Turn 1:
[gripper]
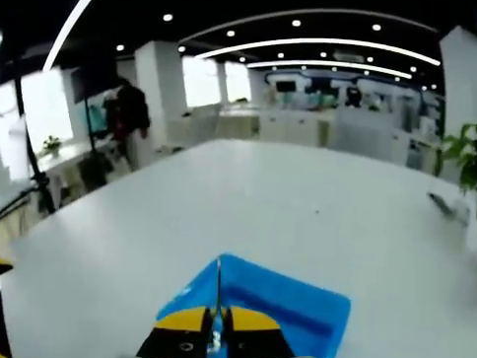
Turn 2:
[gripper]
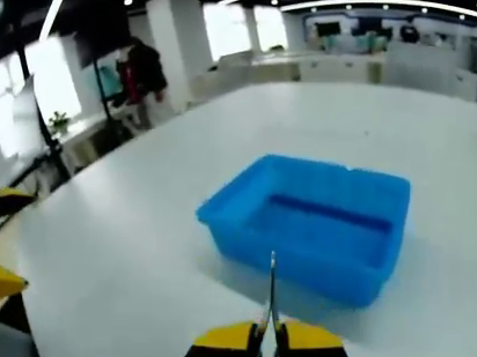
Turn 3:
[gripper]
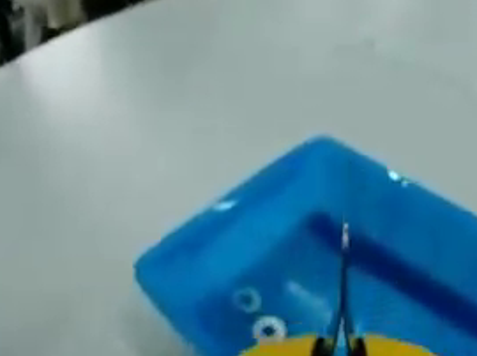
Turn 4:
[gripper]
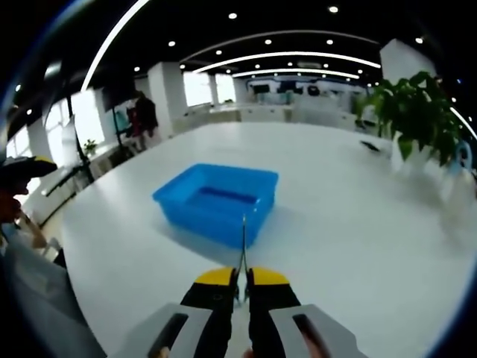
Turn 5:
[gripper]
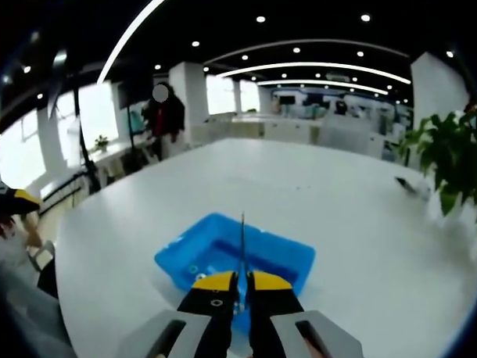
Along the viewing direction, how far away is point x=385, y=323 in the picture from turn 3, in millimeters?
167mm.

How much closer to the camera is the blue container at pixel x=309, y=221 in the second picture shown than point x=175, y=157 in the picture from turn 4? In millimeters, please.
285mm.

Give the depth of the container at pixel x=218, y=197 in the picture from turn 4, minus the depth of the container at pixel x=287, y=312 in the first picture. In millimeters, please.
80mm.

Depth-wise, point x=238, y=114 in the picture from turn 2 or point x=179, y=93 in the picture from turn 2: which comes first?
Point x=238, y=114 in the picture from turn 2.

